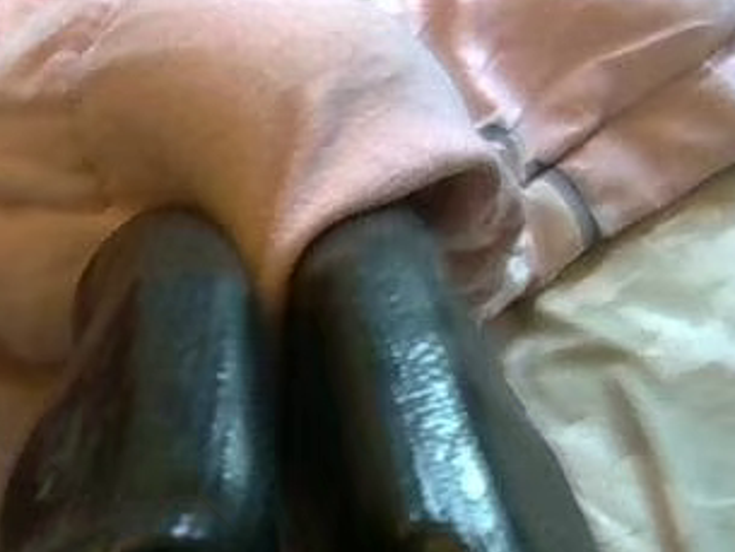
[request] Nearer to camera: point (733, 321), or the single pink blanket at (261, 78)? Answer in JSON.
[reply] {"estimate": "single pink blanket at (261, 78)"}
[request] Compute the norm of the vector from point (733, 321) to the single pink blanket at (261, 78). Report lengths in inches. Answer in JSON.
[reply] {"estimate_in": 15.5}
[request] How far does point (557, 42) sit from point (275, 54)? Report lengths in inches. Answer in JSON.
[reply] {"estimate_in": 16.9}
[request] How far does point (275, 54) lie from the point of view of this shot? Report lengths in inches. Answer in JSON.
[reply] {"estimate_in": 3.5}
